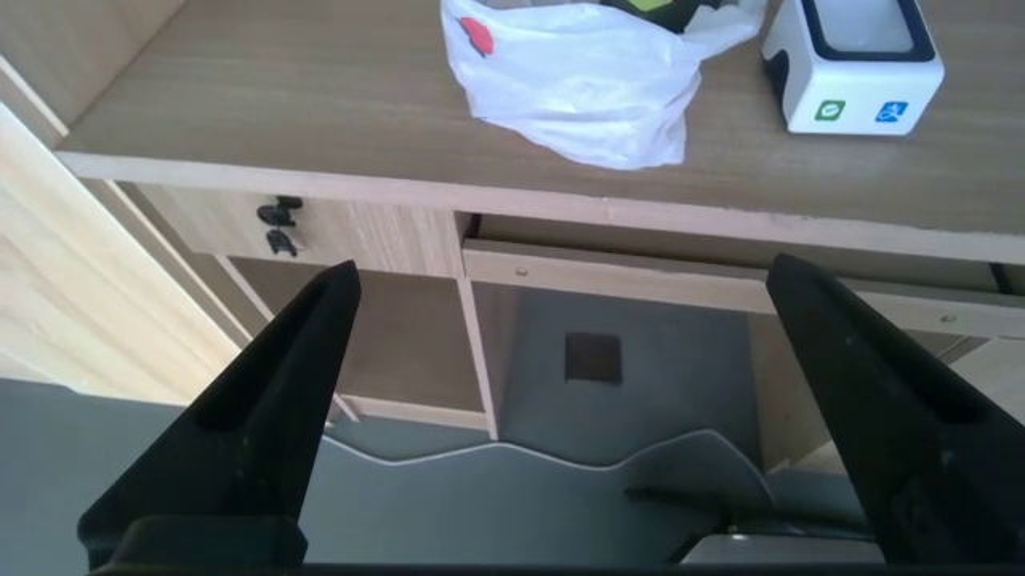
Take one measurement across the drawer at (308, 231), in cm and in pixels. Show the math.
True span: about 29.4 cm
Edges: (164, 218), (459, 245)
Apparent span = sqrt((459 - 164)^2 + (245 - 218)^2) = 296 px
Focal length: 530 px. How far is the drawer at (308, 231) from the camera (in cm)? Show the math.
Depth = focal length * true span / apparent span = 530 * 29.4 / 296 = 52.6 cm
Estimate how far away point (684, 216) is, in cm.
38.8
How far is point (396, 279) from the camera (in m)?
1.054
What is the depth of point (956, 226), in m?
0.372
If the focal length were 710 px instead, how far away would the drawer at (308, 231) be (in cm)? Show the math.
Depth = focal length * true span / apparent span = 710 * 29.4 / 296 = 70.5 cm
